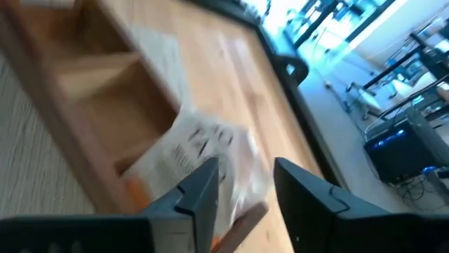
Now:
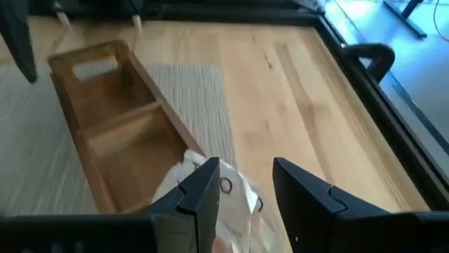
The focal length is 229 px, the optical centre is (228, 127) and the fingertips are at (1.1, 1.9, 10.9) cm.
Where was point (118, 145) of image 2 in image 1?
[80, 92]
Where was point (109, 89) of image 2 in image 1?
[54, 30]
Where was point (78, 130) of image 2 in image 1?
[45, 60]
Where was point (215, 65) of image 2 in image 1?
[172, 37]
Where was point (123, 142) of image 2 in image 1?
[87, 90]
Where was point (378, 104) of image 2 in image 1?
[298, 104]
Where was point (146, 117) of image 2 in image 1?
[120, 68]
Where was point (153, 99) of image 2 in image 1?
[126, 50]
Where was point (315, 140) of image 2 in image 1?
[257, 122]
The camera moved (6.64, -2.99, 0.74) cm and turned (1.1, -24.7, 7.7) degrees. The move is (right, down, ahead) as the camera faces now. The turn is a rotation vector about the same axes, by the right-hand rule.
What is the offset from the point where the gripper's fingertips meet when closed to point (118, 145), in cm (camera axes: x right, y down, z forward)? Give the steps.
Match in image 1: (80, 92)
Lens distortion: small
Without the rotation = (80, 92) rotated by (-1.1, 24.7, -7.7) degrees = (193, 113)
Shift in x = 193 - 118 = 75 px
Pixels from centre = 193 - 228 = -35 px
Depth = (focal length · move right - pixels from centre · move ahead) / shift = (229 · 6.64 - (-35) · 0.74) / 75 = (1520.56 - (-25.9)) / 75 = 1546.46 / 75 = 20.6 cm
Right of the camera = (x - centre x) · depth / focal length = (118 - 228) · 20.6 / 229 = -9.9 cm
Down from the camera = (y - centre y) · depth / focal length = (145 - 127) · 20.6 / 229 = 1.6 cm
From the fingertips = (right, down, depth) - fingertips = (-9.9, 1.6, 20.6) - (1.1, 1.9, 10.9) = (-11.0, -0.3, 9.7) cm
If I closed now, would that point be between the fingertips? no
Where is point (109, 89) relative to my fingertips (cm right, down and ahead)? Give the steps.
Match in image 1: (54, 30)
Lens distortion: small
Without the rotation = (54, 30) rotated by (-1.1, 24.7, -7.7) degrees = (169, 67)
Shift in x = 169 - 109 = 60 px
Pixels from centre = 169 - 228 = -59 px
Depth = (focal length · move right - pixels from centre · move ahead) / shift = (229 · 6.64 - (-59) · 0.74) / 60 = (1520.56 - (-43.66)) / 60 = 1564.22 / 60 = 26.1 cm
Right of the camera = (x - centre x) · depth / focal length = (109 - 228) · 26.1 / 229 = -13.6 cm
Down from the camera = (y - centre y) · depth / focal length = (89 - 127) · 26.1 / 229 = -4.3 cm
From the fingertips = (right, down, depth) - fingertips = (-13.6, -4.3, 26.1) - (1.1, 1.9, 10.9) = (-14.7, -6.2, 15.2) cm
If I closed now, would that point be between the fingertips? no
